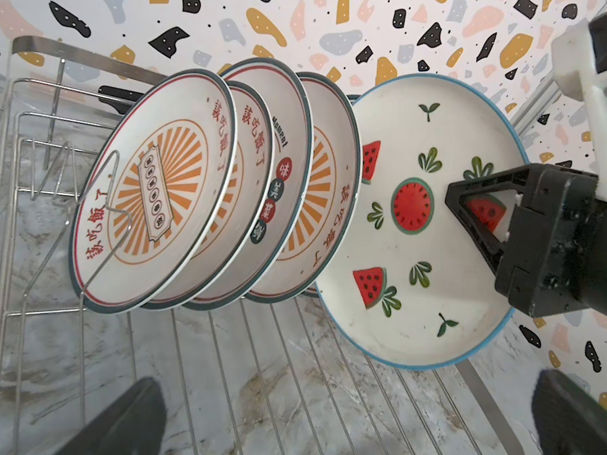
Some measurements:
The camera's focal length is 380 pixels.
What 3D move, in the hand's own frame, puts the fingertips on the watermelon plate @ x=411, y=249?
5.2 cm right, 8.5 cm down and 17.7 cm forward.
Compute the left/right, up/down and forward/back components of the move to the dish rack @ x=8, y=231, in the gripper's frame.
25.4 cm left, 6.9 cm down and 18.2 cm forward.
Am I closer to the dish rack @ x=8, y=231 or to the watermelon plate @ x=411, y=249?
The watermelon plate.
